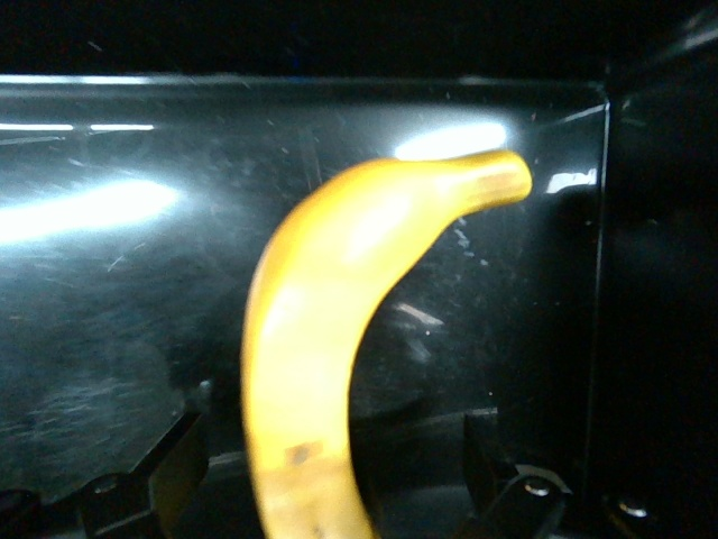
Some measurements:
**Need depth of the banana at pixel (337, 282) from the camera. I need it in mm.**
Maybe 119 millimeters.

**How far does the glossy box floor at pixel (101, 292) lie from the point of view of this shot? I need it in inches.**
Close to 5.9 inches.

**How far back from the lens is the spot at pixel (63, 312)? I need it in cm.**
I'd estimate 14.9 centimeters.

